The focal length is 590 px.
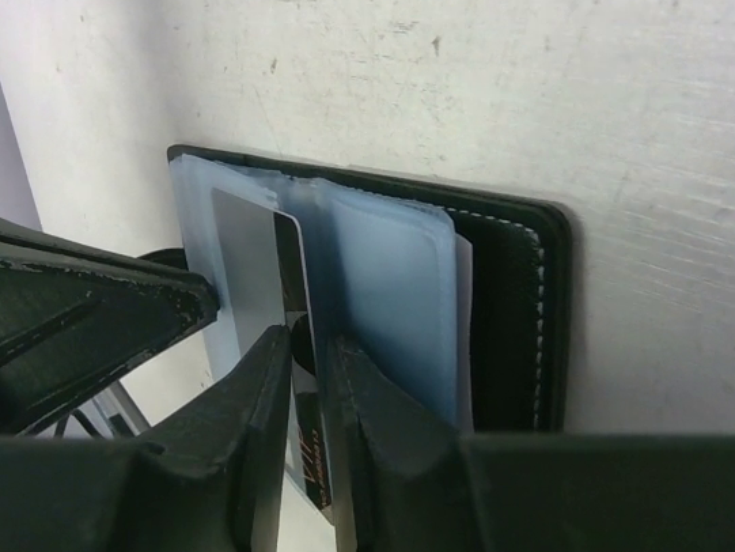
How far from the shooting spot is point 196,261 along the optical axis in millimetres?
201

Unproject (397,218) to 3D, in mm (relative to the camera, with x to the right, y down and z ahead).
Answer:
(5, -11, 115)

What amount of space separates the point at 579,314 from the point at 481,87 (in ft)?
0.129

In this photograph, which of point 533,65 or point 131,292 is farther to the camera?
point 131,292

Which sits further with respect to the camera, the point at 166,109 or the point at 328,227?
the point at 166,109

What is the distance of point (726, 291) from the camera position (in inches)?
3.05

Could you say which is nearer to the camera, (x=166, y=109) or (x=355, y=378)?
(x=355, y=378)

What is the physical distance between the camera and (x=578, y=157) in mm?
87

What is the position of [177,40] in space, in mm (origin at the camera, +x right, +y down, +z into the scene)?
(-60, -74, 179)

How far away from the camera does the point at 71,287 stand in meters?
0.168

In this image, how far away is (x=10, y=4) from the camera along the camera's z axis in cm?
35.2

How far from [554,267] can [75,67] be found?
0.899 ft

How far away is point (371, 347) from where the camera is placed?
0.441 feet

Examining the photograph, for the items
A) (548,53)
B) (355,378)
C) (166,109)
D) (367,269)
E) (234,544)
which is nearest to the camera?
(234,544)

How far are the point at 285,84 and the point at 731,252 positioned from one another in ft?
0.329

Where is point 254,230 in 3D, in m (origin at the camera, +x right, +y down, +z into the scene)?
(-0.031, -0.012, 0.158)

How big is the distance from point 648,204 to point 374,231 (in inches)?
2.14

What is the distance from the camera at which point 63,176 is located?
384 millimetres

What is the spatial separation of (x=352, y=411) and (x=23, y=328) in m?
0.125

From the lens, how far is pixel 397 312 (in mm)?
123

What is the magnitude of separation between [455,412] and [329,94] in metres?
0.071

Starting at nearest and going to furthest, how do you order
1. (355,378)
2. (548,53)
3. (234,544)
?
(234,544)
(548,53)
(355,378)

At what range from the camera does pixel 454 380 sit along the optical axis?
0.114 m
